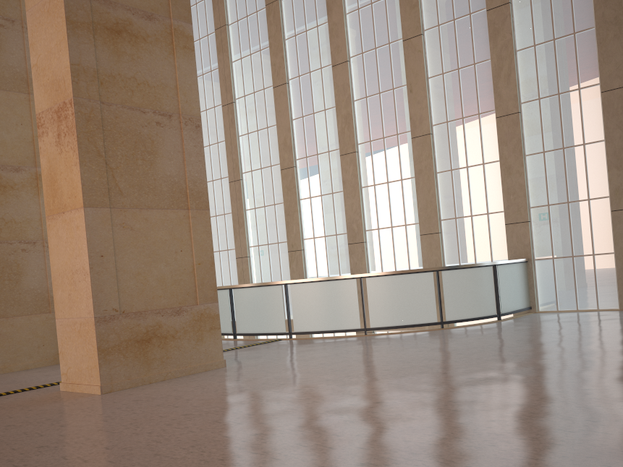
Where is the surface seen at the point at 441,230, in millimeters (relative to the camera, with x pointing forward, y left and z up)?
(22634, -4587, 85)

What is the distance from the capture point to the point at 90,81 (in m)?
12.6

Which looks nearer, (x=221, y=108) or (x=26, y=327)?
(x=26, y=327)

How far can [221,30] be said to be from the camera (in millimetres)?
29904

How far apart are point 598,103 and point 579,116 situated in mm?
626

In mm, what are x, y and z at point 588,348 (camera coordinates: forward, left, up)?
(11911, -5261, -2186)

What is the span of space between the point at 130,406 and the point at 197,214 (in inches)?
196

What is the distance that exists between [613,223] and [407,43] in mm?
9678

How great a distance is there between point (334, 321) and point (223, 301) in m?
4.41

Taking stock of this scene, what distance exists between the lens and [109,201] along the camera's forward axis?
12.6 metres

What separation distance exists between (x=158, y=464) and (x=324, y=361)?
714cm

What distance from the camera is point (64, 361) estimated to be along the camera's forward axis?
12770 mm

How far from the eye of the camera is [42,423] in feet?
31.7

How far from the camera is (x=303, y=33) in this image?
26839 millimetres

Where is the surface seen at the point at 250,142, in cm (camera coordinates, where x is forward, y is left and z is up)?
(2900, 270, 402)

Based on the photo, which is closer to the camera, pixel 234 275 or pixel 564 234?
pixel 564 234

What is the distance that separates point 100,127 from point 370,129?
1372 centimetres

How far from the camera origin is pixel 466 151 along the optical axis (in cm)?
2198

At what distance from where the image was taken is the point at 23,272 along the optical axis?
17.8m

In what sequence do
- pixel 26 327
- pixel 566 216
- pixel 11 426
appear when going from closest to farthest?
1. pixel 11 426
2. pixel 26 327
3. pixel 566 216

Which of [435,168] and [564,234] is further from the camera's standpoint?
[435,168]

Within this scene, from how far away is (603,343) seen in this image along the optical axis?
40.9 ft

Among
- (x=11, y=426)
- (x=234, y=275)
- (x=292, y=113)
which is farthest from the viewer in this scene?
(x=234, y=275)
